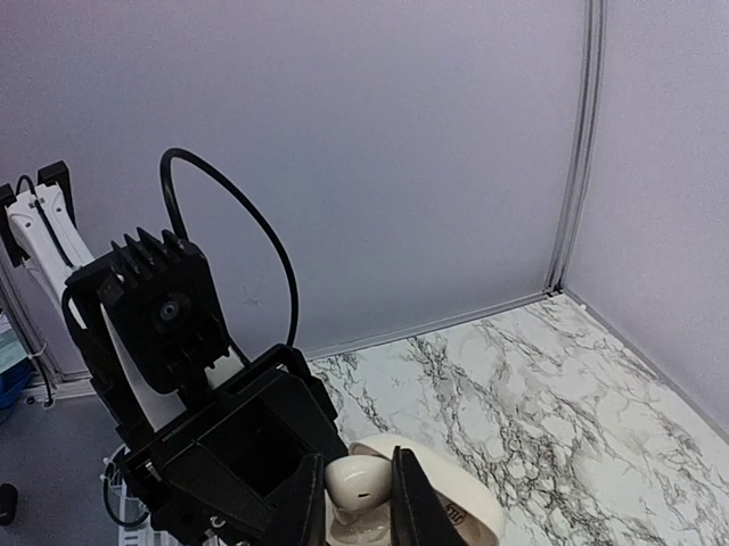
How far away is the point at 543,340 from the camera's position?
623mm

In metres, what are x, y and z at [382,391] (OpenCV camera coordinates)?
(0.039, 0.176, 0.549)

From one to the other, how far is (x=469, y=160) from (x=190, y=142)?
0.43 meters

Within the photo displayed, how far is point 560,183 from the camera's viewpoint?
0.69 metres

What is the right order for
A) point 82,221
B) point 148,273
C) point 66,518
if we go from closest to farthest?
point 148,273
point 66,518
point 82,221

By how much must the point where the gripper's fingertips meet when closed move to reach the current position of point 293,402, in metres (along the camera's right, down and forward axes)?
(-0.026, 0.001, 0.057)

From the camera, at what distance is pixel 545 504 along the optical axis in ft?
1.22

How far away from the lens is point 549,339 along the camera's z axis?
62.5cm

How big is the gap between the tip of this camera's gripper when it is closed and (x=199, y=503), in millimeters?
69

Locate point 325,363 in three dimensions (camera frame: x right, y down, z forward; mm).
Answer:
(-47, 147, 605)

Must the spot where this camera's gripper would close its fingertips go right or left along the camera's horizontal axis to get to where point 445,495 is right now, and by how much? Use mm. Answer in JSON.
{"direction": "right", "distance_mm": 24}

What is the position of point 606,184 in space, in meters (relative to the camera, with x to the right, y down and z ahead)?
(0.476, -0.162, 0.628)

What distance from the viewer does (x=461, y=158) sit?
601mm

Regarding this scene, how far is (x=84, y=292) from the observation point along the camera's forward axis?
0.18 meters

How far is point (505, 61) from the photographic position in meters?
0.54

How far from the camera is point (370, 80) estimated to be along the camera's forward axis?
499 mm

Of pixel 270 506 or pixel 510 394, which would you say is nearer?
pixel 270 506

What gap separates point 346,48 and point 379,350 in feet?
1.50

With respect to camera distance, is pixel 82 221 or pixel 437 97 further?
pixel 437 97

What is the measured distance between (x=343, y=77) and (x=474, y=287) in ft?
1.51

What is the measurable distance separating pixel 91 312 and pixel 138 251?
0.11 meters

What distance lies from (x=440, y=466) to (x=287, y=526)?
0.05 m

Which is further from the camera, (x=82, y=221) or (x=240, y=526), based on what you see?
(x=82, y=221)

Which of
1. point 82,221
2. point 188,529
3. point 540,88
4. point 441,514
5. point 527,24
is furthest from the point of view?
point 540,88

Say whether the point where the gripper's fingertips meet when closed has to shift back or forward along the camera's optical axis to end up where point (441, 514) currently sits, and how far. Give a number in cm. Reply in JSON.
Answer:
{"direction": "back", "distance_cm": 3.0}

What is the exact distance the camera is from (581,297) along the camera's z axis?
0.74m

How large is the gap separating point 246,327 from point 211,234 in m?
0.17
